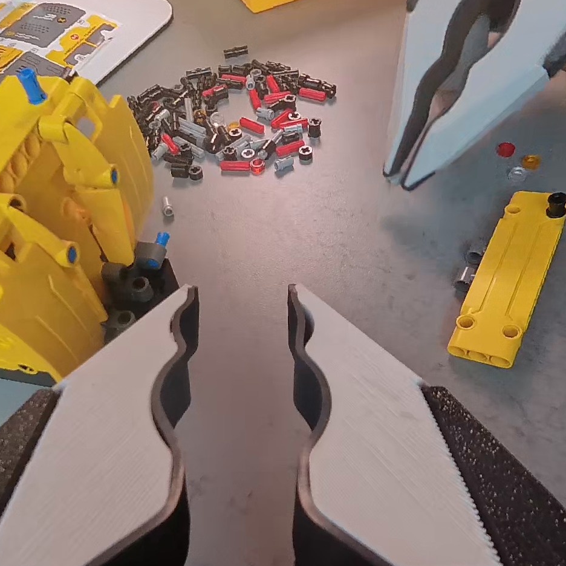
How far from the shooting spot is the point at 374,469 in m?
0.076

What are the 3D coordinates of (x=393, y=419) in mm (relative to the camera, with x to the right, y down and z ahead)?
(20, 25, 87)

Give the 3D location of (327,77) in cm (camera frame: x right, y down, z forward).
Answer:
(2.6, -12.2, 32.2)

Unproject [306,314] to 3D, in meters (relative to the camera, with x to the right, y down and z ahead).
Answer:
(0.006, 0.009, 0.122)

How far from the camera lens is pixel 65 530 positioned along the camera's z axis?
6.3 centimetres

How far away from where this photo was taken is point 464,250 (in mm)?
231

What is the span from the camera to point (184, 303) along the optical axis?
0.402 feet

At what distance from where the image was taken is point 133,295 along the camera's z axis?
185 millimetres

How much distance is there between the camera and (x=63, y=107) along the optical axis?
0.144m

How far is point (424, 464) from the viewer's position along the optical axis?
78mm

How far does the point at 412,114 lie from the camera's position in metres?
0.224

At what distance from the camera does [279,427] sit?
0.593 feet
